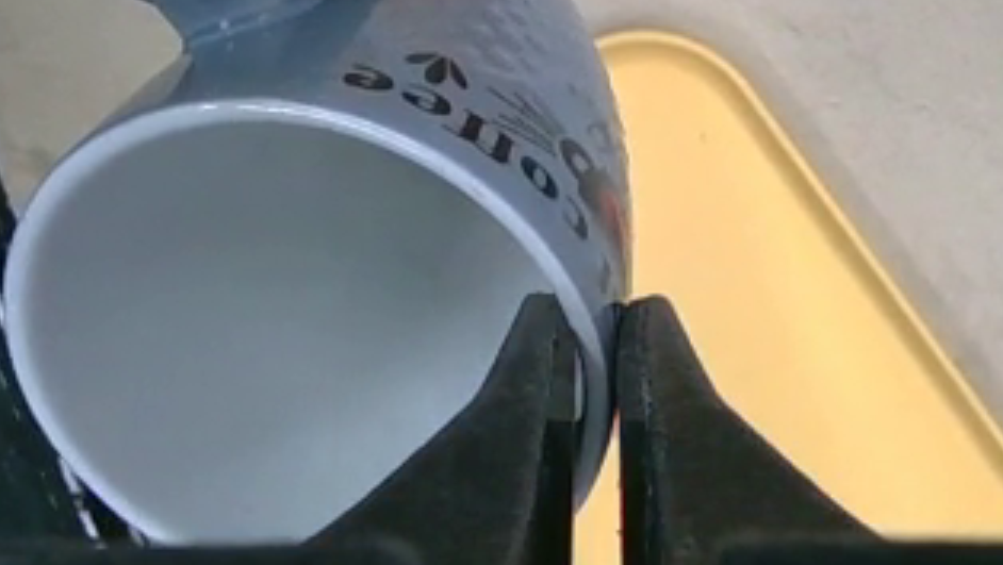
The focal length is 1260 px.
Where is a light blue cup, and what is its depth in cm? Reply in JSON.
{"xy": [273, 276], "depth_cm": 17.1}
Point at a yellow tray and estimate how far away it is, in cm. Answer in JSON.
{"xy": [812, 343], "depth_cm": 35.0}
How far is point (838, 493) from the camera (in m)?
0.357
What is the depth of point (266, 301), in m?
0.170
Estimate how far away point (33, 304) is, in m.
0.136
